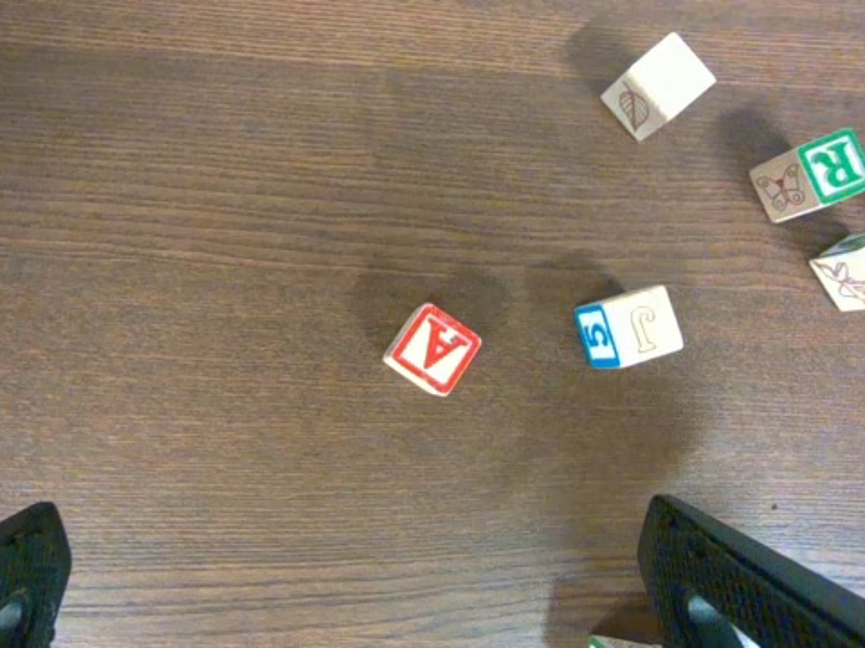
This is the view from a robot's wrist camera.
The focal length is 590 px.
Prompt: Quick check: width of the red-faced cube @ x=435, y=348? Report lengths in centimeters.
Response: 3.2 centimeters

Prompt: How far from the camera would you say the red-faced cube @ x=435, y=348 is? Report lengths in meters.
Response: The depth is 0.250 meters.

